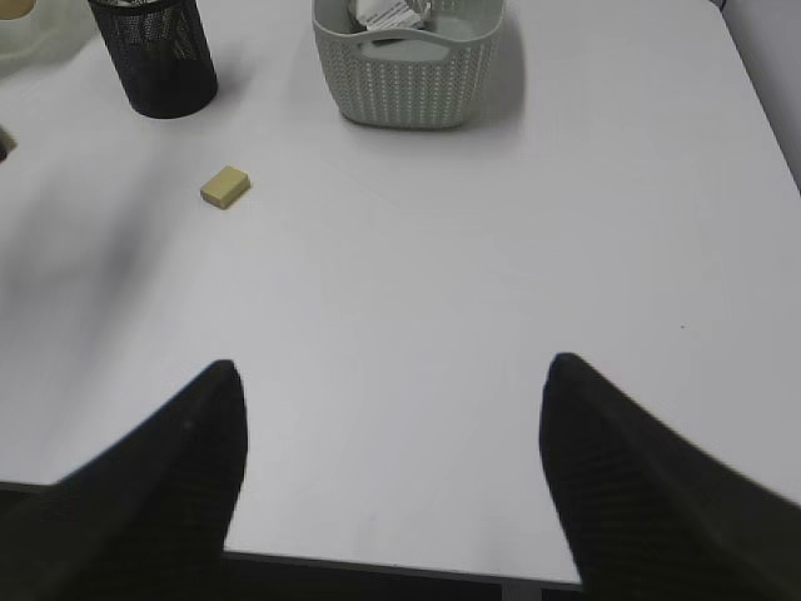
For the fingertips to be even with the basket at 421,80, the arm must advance 0.390 meters.
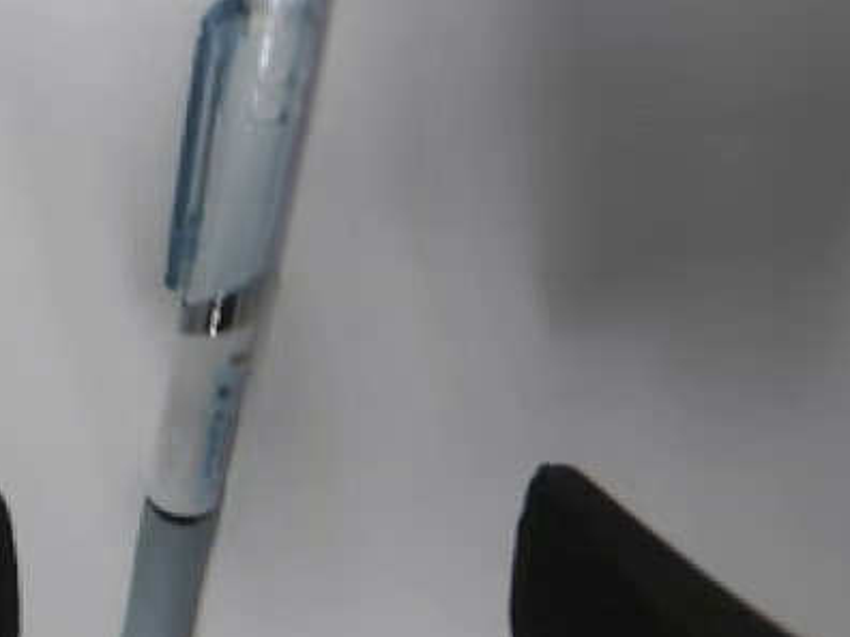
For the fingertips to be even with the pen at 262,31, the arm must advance 0.049 meters.
